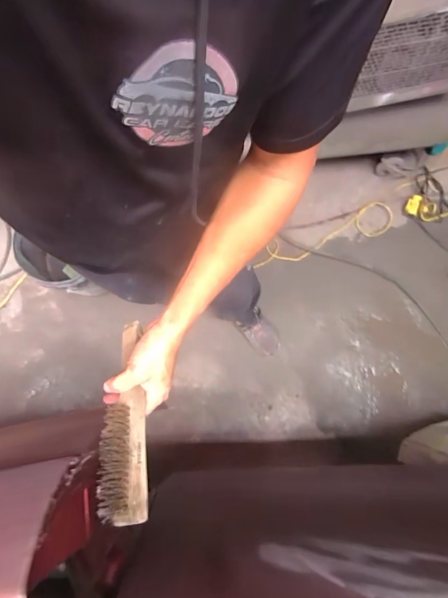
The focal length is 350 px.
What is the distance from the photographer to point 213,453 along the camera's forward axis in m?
1.273

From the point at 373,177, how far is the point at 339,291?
1.781 feet

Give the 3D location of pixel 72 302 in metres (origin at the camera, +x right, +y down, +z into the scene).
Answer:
(-0.613, 0.014, 1.400)

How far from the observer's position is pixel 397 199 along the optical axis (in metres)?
1.418

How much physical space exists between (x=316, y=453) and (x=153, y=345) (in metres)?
1.045

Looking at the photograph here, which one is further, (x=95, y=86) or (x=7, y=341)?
(x=7, y=341)

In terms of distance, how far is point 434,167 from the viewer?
1.425 meters

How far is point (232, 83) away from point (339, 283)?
4.061 feet

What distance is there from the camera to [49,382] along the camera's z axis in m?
1.309

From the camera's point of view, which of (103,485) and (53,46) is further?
(103,485)

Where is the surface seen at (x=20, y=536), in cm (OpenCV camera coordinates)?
(-14.0, 16.3, 23.8)

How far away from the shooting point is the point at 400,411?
1.244 m

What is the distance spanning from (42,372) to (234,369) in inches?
28.82

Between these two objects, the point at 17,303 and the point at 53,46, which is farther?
the point at 17,303

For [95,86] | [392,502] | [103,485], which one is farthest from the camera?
[392,502]

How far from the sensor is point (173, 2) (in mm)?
178

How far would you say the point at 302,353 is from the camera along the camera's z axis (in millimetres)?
1312

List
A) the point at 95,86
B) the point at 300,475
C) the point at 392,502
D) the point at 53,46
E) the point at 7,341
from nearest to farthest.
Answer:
the point at 53,46 → the point at 95,86 → the point at 392,502 → the point at 300,475 → the point at 7,341

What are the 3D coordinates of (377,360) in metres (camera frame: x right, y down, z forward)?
(0.577, 0.231, 1.304)

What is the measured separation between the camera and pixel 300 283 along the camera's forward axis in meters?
1.382

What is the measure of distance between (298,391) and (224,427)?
30.3cm

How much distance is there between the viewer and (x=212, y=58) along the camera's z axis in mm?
206

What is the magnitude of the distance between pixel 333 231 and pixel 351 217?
0.307 ft
